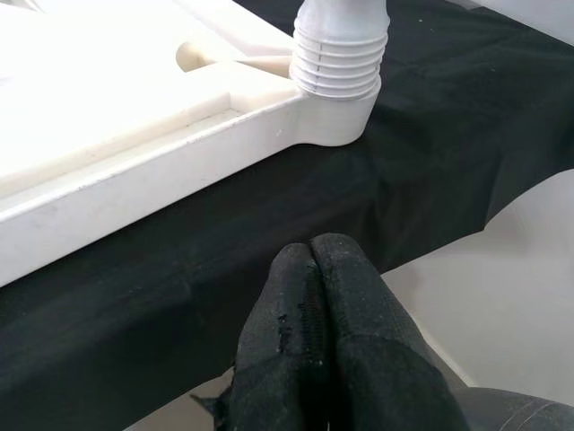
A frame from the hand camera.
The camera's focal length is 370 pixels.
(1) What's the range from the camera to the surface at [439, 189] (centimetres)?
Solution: Approx. 27.6 cm
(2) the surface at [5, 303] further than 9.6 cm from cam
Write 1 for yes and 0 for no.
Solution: 1
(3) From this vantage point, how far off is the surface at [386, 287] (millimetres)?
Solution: Approx. 74 mm
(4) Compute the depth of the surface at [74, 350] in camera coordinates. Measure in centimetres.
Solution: Approx. 16.3 cm
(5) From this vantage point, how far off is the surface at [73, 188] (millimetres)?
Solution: Approx. 157 mm
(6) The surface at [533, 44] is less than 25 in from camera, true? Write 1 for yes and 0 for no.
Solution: 1
